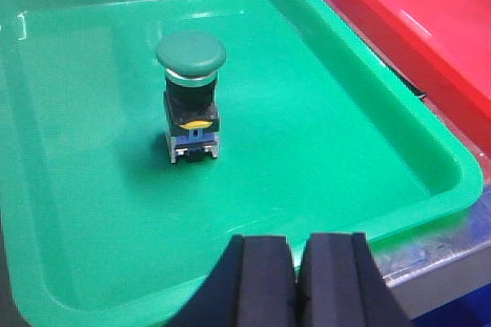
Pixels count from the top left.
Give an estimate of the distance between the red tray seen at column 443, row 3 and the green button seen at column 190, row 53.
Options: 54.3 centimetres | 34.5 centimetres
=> 34.5 centimetres
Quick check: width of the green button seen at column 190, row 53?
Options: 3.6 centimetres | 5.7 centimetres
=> 3.6 centimetres
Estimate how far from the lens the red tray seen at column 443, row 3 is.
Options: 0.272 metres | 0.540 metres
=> 0.540 metres
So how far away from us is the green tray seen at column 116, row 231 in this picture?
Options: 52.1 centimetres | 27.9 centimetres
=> 27.9 centimetres
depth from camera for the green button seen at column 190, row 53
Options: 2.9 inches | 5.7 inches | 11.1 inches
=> 11.1 inches
